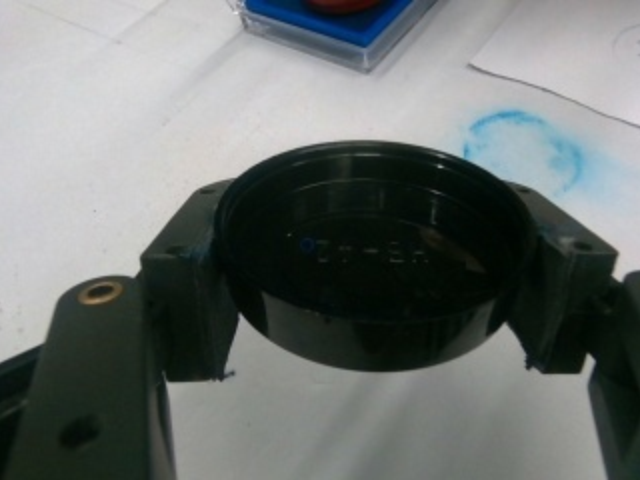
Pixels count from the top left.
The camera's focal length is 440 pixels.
**Question:** is the round black plastic cap at pixel (371, 257) behind point (189, 429) depth-wise
**Answer:** nope

**Question:** Which is nearest the camera out of point (421, 197) and point (7, 41)?
**Answer:** point (421, 197)

**Question:** Is it point (9, 305) or point (97, 325) that's closer to the camera?
**Answer:** point (97, 325)

**Question:** Which of these is closer to the viewer: point (65, 289) or point (405, 229)?
**Answer:** point (405, 229)

